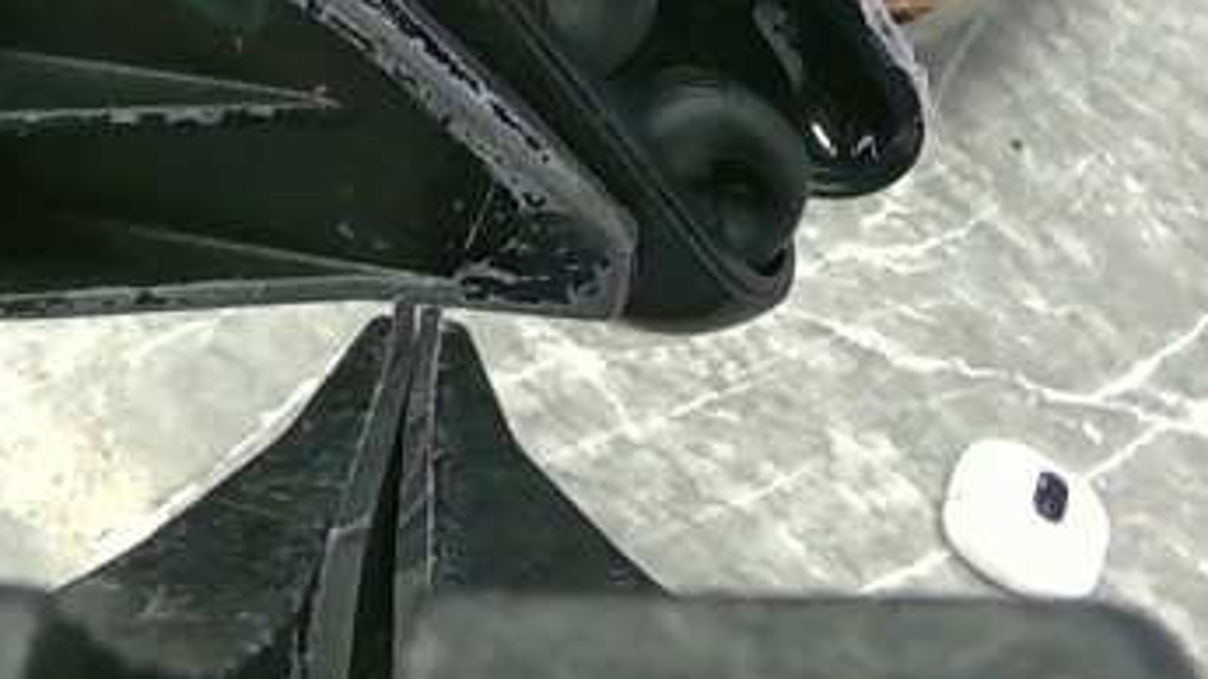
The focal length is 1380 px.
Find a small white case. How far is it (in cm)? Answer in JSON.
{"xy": [1024, 516], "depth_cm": 44.0}
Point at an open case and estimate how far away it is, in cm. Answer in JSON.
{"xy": [667, 33], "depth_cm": 15.5}
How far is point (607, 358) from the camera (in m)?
0.455
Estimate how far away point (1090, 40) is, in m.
0.587
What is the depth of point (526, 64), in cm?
14.1
